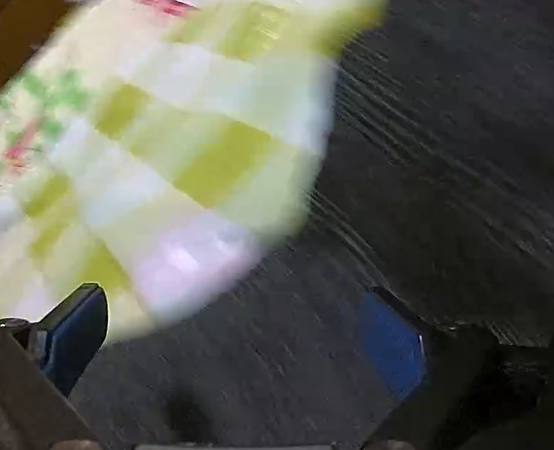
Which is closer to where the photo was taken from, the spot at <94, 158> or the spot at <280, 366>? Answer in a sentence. Between the spot at <94, 158> and the spot at <280, 366>, the lens is nearest to the spot at <280, 366>.
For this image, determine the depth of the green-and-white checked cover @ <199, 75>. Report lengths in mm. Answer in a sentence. From where the picture was taken, the green-and-white checked cover @ <199, 75> is about 411 millimetres away.
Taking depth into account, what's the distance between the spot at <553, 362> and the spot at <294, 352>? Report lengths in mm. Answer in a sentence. The spot at <294, 352> lies at a distance from the spot at <553, 362> of about 99 millimetres.
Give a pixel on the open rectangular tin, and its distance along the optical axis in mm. I don't see an open rectangular tin.
